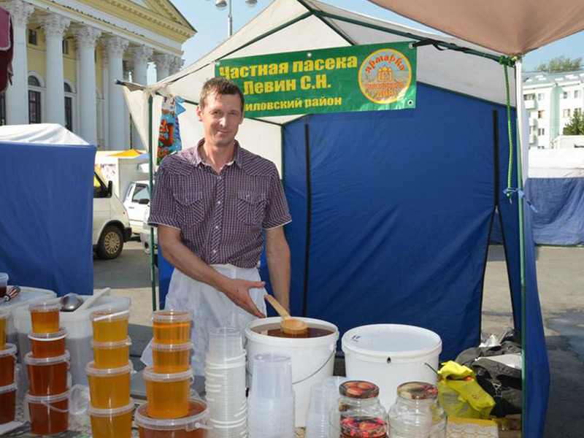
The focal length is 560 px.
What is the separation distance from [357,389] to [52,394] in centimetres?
103

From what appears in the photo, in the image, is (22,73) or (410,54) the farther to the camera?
(22,73)

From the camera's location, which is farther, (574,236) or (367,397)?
(574,236)

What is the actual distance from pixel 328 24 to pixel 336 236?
2.26 m

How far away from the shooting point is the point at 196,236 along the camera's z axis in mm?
2766

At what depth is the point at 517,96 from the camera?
2.71 m

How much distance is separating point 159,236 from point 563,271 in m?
11.9

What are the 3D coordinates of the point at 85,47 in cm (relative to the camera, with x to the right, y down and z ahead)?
(-1512, -1261, 4084)

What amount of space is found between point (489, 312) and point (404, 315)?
3.38 meters

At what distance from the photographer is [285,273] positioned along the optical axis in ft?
9.41

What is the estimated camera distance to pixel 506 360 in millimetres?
4176

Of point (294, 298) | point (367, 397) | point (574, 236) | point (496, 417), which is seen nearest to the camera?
point (367, 397)

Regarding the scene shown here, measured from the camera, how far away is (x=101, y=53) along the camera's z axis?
45062 millimetres

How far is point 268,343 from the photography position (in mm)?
1915

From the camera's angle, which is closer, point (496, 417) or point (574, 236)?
point (496, 417)

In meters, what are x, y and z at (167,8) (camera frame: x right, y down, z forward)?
(-10.72, -18.14, 47.97)

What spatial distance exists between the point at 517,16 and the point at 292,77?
227cm

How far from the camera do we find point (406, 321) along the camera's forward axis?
5.74 metres

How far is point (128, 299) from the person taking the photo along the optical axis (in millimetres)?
2316

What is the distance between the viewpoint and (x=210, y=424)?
166 cm

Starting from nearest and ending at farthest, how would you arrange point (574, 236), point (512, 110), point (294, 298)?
1. point (512, 110)
2. point (294, 298)
3. point (574, 236)

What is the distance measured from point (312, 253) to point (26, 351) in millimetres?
4112

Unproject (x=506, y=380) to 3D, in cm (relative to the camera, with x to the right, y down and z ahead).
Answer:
(147, 111, 381)
